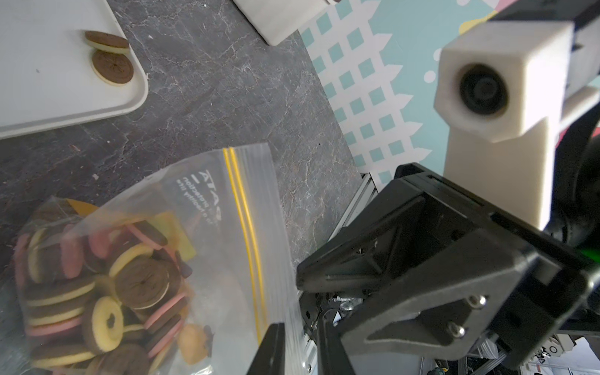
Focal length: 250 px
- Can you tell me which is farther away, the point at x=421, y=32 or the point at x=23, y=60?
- It would be the point at x=421, y=32.
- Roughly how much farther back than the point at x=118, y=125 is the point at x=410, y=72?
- Depth difference is 28.6 centimeters.
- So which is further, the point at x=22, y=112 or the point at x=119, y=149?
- The point at x=119, y=149 sits farther back.
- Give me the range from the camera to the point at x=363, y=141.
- 62.0 centimeters, roughly.
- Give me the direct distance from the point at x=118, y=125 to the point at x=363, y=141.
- Roughly 50.8 centimeters in a straight line.
